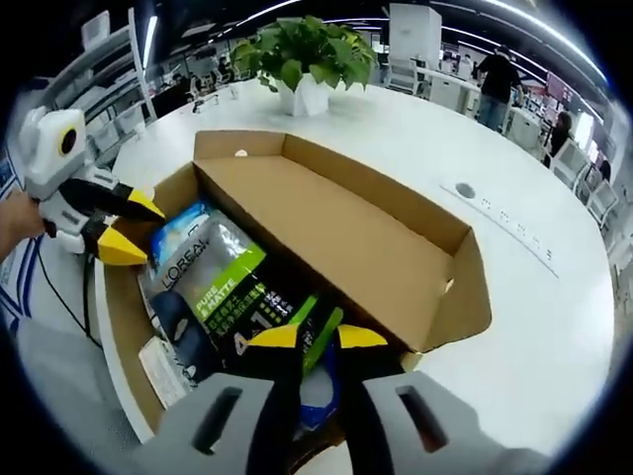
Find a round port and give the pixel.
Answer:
[465,190]

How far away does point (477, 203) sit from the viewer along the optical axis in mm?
267

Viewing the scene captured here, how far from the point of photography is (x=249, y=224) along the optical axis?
0.157 m

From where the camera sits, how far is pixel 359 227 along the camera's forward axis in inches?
7.12

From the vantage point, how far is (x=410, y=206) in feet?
0.705

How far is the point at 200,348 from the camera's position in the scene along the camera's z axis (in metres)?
0.115

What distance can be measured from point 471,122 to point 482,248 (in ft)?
2.143

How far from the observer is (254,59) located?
0.358 metres

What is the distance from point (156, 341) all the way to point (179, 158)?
48.6 centimetres

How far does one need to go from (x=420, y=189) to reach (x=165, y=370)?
0.371 meters

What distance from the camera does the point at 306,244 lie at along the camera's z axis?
134mm

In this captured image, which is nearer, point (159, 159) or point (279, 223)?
point (279, 223)

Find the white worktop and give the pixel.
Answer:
[554, 327]

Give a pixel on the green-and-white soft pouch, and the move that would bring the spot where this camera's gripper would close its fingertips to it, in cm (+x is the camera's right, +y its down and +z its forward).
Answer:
(232,292), offset (-7.2, -1.3, 0.9)

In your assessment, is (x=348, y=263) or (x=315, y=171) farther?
(x=315, y=171)

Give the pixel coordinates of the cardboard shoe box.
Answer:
[119, 327]

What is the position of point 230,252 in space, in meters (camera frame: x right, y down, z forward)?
(-0.069, 0.015, 0.157)

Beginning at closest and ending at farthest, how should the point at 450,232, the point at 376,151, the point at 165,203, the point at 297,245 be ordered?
the point at 297,245 → the point at 450,232 → the point at 165,203 → the point at 376,151

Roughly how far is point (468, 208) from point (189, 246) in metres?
0.370

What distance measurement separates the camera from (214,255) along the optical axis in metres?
0.158

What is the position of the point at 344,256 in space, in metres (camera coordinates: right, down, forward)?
(0.018, 0.015, 0.136)
